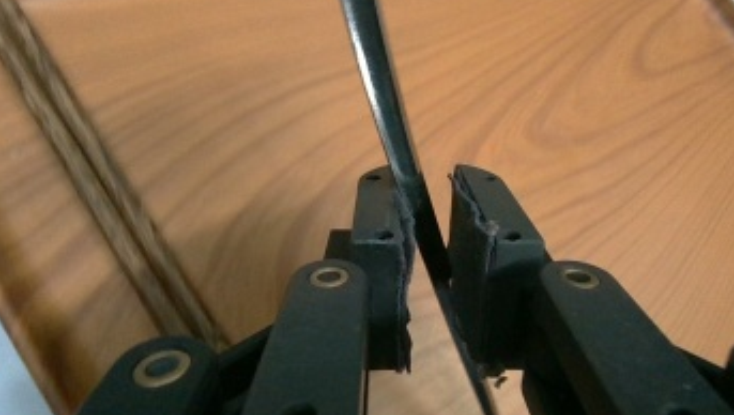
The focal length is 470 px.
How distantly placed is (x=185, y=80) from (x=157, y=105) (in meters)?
0.012

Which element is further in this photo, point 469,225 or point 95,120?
point 95,120

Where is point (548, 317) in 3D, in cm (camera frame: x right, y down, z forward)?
(2.7, 1.6, 6.8)

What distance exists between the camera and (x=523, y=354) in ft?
0.265

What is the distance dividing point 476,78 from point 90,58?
135 mm

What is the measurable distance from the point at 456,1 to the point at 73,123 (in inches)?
6.02

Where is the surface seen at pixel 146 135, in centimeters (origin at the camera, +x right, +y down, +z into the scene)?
(-6.3, -2.1, 13.4)

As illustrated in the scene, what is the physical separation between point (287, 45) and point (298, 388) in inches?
5.22

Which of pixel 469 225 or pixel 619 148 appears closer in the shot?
pixel 469 225

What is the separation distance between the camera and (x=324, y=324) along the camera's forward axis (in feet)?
0.207

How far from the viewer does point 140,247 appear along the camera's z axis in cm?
12.3

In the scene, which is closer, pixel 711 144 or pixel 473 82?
pixel 473 82

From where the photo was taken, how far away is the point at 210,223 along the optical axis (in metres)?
0.132

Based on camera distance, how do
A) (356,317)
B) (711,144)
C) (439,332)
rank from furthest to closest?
1. (711,144)
2. (439,332)
3. (356,317)

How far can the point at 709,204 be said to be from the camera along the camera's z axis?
8.44 inches

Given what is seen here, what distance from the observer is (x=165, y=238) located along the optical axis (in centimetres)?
12.7

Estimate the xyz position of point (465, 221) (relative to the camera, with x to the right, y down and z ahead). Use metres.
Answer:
(0.019, 0.003, 0.088)

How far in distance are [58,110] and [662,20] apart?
0.292 meters

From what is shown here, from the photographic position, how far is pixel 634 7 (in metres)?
0.246

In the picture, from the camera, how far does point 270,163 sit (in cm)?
14.4

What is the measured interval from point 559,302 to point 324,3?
0.476 ft

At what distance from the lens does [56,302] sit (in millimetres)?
114

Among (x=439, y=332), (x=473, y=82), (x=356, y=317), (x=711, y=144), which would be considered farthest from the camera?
(x=711, y=144)
